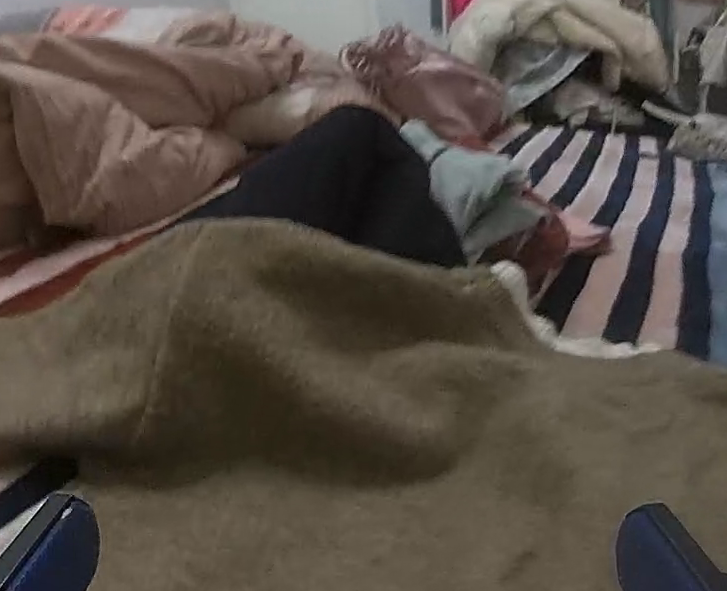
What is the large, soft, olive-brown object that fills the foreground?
It is a piece of fabric, possibly a garment or a blanket.
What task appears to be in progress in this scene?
The gripper appears to be handling or sorting fabric items on a bed.
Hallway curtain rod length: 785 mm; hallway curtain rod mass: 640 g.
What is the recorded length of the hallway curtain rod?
785 mm
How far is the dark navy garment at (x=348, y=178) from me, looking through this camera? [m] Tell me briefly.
Somewhere near 0.434 m.
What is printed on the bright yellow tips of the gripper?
The gripper tips are dark blue, not yellow.
